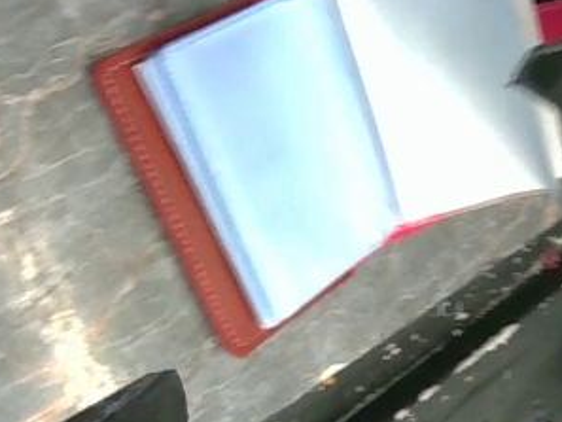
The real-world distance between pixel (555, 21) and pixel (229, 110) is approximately 13.7cm.
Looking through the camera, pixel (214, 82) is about 25.9cm away.
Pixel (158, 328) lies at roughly 26.9cm from the camera.
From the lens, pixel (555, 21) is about 31.2cm away.
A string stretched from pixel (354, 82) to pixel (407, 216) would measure 5.7cm.
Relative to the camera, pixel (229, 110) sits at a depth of 26.3cm.
